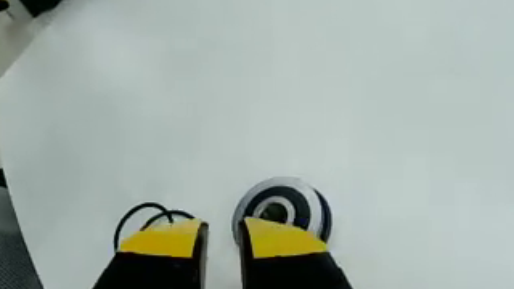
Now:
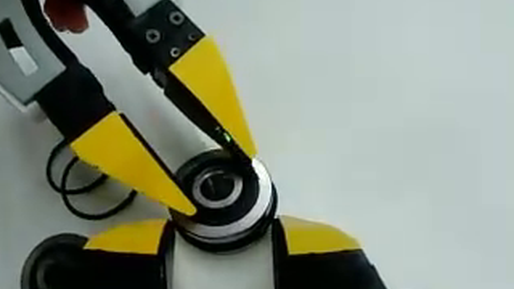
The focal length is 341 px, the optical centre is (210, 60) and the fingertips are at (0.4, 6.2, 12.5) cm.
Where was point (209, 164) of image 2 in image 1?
[261, 197]
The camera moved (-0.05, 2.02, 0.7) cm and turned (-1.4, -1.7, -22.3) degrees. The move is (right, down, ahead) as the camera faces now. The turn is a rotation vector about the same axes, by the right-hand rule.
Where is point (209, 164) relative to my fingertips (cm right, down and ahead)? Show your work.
Match in image 1: (261, 197)
Lens distortion: too large to triangulate
Depth by eye: about 13.1 cm
Right of the camera = (x - centre x) * depth / focal length = (209 - 210) * 13.1 / 341 = 0.0 cm
Down from the camera = (y - centre y) * depth / focal length = (164 - 60) * 13.1 / 341 = 4.0 cm
From the fingertips = (right, down, depth) - fingertips = (0.0, 4.0, 13.1) - (0.4, 6.2, 12.5) = (-0.4, -2.2, 0.6) cm
If I closed now, would that point be between the fingertips? no
